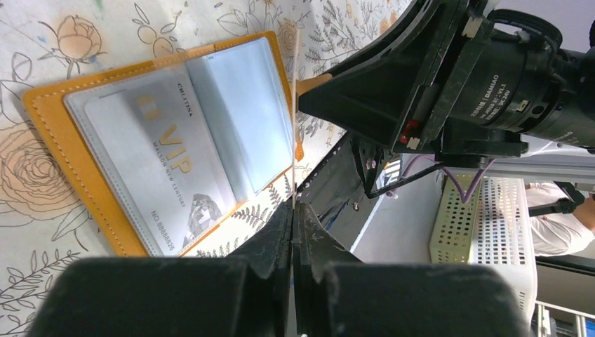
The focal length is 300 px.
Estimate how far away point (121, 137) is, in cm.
13.8
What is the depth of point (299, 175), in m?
0.270
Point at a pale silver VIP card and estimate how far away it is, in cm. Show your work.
Position in the image: (149, 140)
Endpoints: (127, 85), (195, 237)
Apparent size = √((195 − 127)² + (237 − 85)²) = 167 px
True size ≈ 8.8 cm
Depth = focal length × true size ÷ apparent size = 300 × 8.8 ÷ 167 = 15.8 cm
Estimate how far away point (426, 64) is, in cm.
17.6
